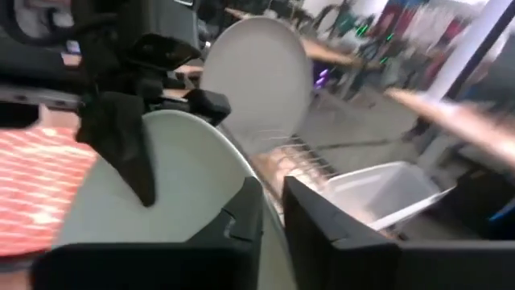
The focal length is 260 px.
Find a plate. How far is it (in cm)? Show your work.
Position in the image: (258, 64)
Edge pixels: (228, 28), (293, 133)
Size in pixels = sqrt((293 - 228)^2 + (133 - 28)^2) = 123 px
Physical size ≈ 26.2 cm
Distance from the camera = focal length * physical size / size in pixels = 260 * 26.2 / 123 = 55.4 cm
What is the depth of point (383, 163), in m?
2.52
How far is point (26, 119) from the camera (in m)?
0.18
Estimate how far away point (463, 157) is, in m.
1.84
